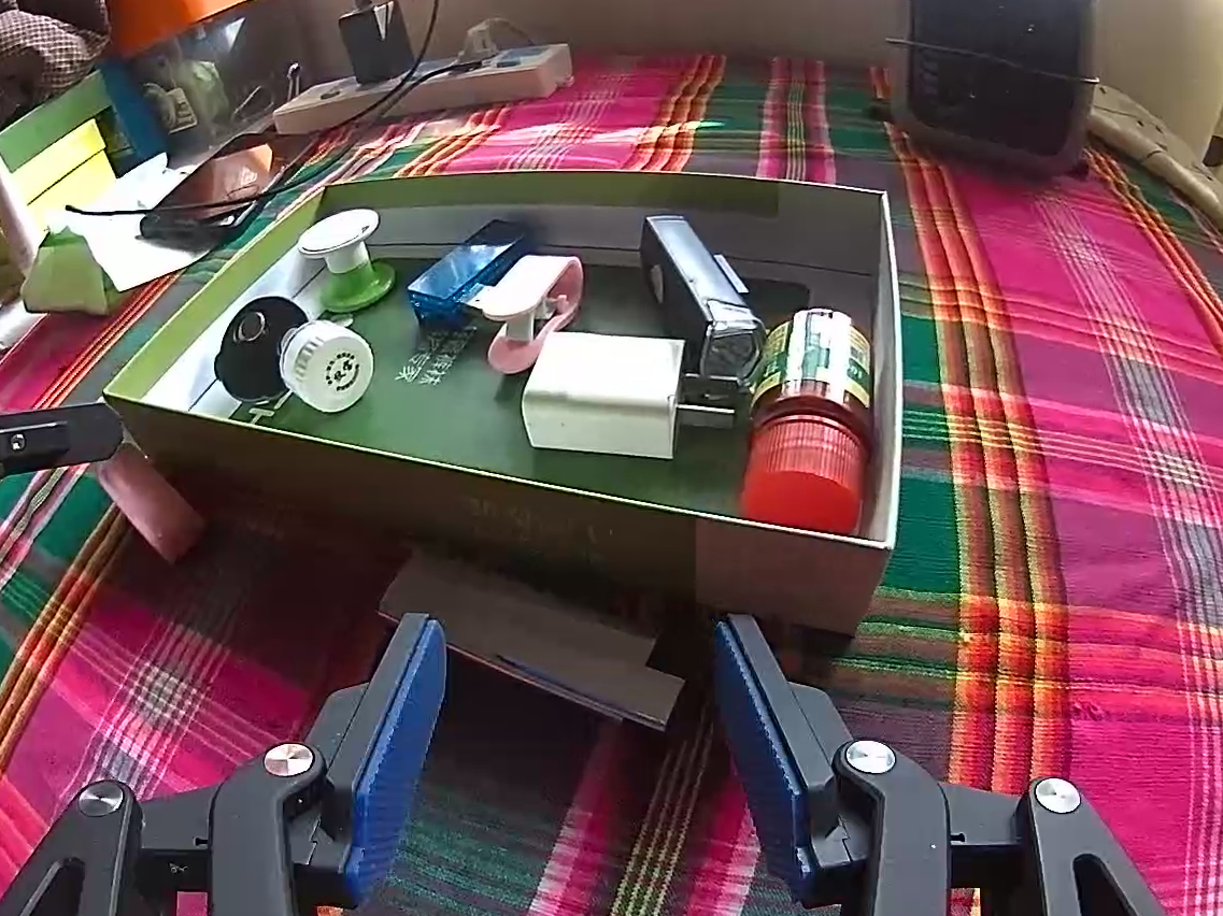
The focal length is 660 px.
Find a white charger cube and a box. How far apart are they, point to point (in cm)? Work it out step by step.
White charger cube: at (596, 390), depth ≈ 17.0 cm
Box: at (416, 463), depth ≈ 14.3 cm
Difference across the image ≈ 4.5 cm
Depth difference = 17.0 - 14.3 = 2.7 cm
Distance = √(difference across the image² + depth difference²) = √(4.5² + 2.7²) = 5.2 cm
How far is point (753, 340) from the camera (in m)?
0.176
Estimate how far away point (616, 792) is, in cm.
12.4
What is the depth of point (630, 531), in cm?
13.3
